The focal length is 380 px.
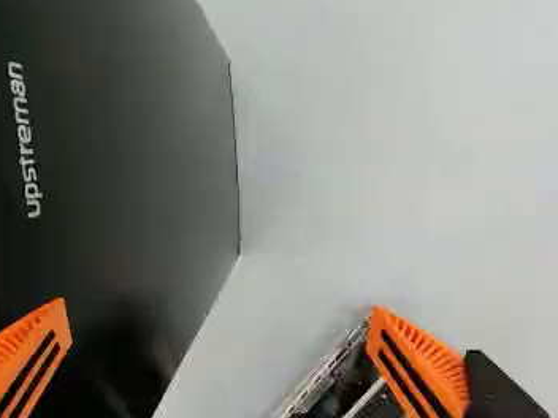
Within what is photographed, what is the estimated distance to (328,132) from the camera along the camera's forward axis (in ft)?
2.952

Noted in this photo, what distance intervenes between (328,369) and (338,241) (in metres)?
0.294

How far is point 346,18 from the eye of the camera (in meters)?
0.879

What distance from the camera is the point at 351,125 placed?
2.949 ft

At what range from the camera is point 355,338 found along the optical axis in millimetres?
870

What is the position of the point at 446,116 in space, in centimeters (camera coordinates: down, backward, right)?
(-19.8, -89.6, 35.4)

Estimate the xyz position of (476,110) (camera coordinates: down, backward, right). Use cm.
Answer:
(-20.9, -89.4, 41.3)

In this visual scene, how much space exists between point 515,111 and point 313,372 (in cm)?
71.8

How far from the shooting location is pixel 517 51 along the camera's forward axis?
0.880m

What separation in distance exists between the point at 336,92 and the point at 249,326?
0.589 metres

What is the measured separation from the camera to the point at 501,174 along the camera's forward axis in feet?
2.966

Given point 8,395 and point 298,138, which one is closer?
point 8,395

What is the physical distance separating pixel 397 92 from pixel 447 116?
4.69 inches

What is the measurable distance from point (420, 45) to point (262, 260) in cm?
58.2

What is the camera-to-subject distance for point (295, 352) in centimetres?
93.6

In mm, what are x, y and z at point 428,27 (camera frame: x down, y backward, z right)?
(-381, -879, 309)

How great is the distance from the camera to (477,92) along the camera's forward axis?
0.891m

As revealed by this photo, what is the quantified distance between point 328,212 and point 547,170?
18.08 inches

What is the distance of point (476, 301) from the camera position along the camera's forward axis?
92.5 cm

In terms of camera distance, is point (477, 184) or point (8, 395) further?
point (477, 184)
